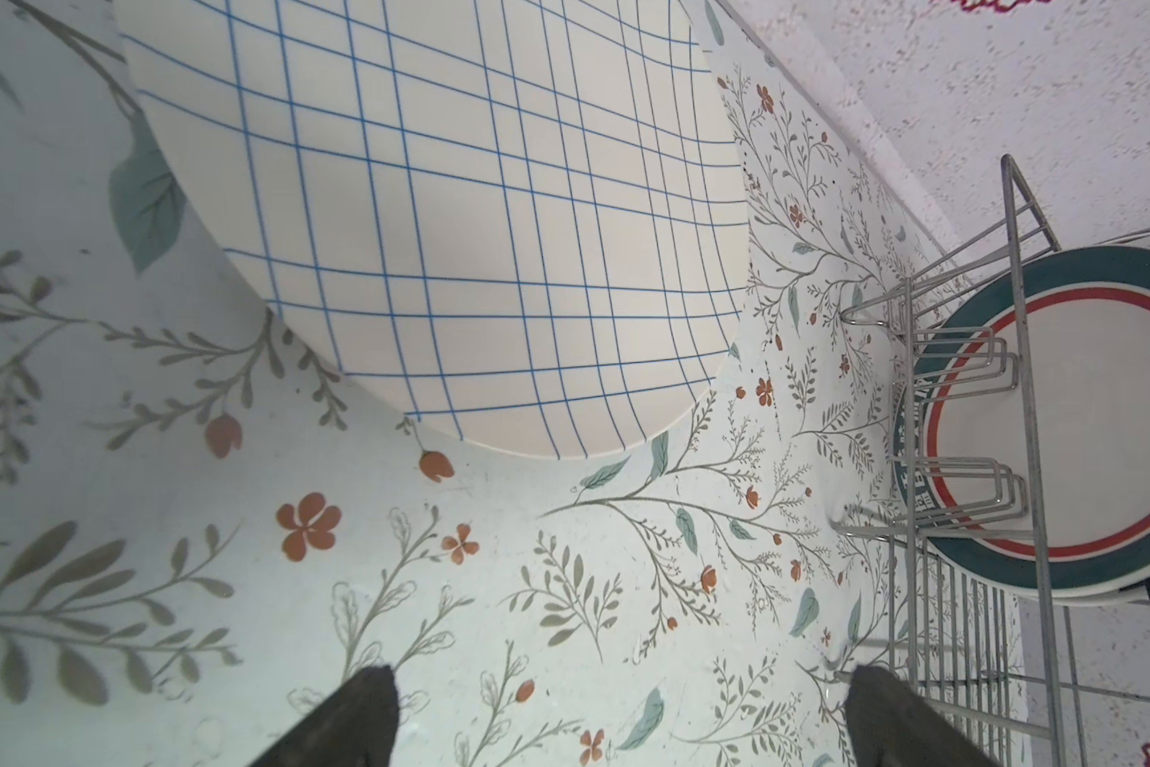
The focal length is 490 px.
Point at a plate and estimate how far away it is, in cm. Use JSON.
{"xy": [454, 164], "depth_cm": 17.3}
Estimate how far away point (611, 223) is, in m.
0.217
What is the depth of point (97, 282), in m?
0.116
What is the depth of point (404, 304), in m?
0.156
